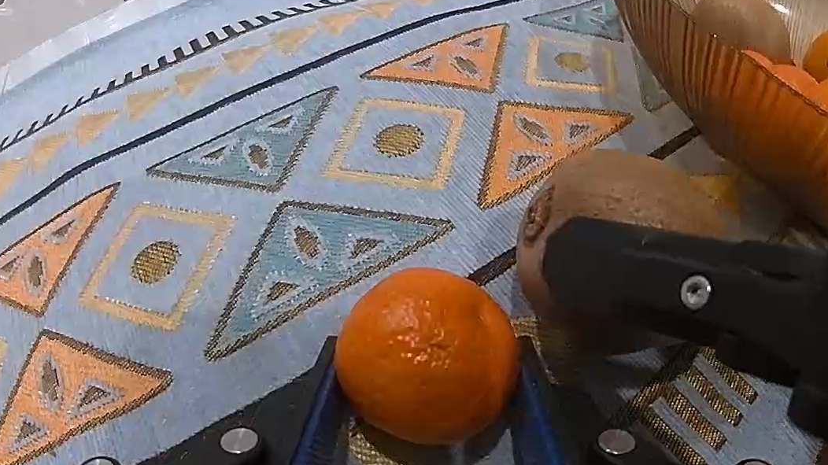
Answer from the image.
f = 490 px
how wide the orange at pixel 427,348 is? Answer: 4.0 centimeters
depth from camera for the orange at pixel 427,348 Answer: 9.7 centimeters
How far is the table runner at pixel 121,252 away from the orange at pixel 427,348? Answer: 11.9 centimeters
